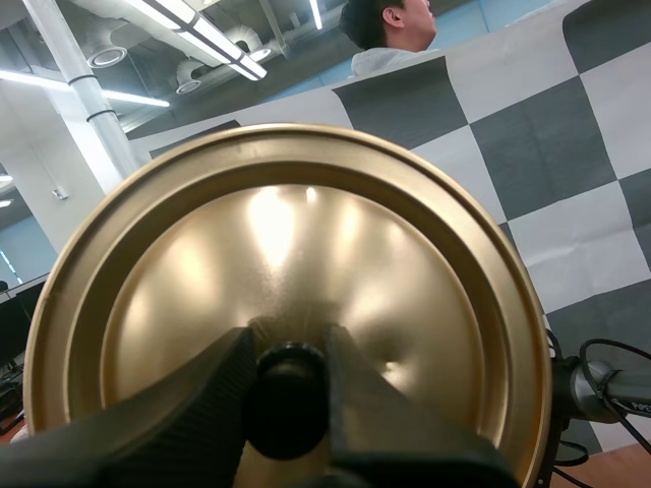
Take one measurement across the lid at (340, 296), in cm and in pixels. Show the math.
Actual span ≈ 16.9 cm
Endpoints: (56, 265), (541, 318)
Span in the image = √((541 − 56)² + (318 − 265)²) = 488 px
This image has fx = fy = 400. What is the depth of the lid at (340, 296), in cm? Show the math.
Depth = focal length × actual span ÷ span in the image = 400 × 16.9 ÷ 488 = 13.9 cm
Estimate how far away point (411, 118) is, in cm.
60.1
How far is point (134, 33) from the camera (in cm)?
352.7
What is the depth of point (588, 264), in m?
0.59
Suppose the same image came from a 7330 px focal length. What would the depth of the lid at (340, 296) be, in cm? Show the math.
Depth = focal length × actual span ÷ span in the image = 7330 × 16.9 ÷ 488 = 253.8 cm
